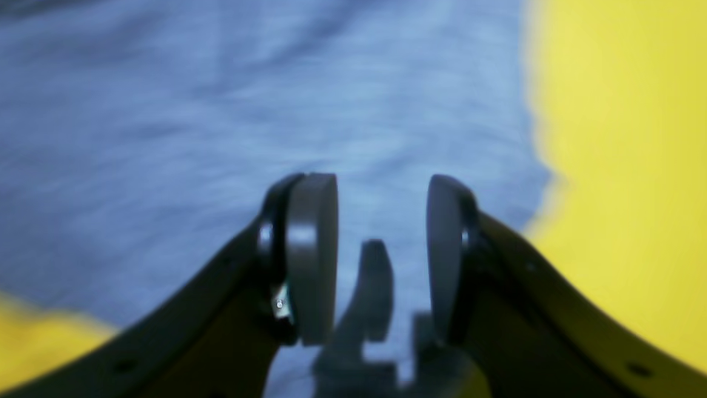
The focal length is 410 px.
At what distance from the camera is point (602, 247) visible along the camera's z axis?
22.1 cm

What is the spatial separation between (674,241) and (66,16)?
361 millimetres

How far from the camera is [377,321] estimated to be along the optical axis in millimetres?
207

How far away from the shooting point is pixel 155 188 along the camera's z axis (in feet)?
0.709

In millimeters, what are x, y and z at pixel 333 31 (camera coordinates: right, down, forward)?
(-11, -95, 237)

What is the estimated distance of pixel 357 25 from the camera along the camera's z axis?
239 millimetres

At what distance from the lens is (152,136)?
22.1 centimetres

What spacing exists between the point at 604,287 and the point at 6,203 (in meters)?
0.317

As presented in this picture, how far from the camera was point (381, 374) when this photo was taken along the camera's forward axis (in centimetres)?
20.1

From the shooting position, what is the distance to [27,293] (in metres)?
0.205

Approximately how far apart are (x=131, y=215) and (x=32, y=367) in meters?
0.085

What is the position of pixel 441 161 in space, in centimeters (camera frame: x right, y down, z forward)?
(4.9, -2.0, 22.5)

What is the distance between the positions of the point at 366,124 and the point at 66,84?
15.8 centimetres

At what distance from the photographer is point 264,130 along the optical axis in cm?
22.3

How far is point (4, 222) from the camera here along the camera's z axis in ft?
0.688

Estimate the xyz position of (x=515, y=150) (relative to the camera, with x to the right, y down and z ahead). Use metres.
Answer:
(0.093, -0.027, 0.229)

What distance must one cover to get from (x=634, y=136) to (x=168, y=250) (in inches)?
10.67

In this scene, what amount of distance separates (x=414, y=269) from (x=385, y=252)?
18 millimetres
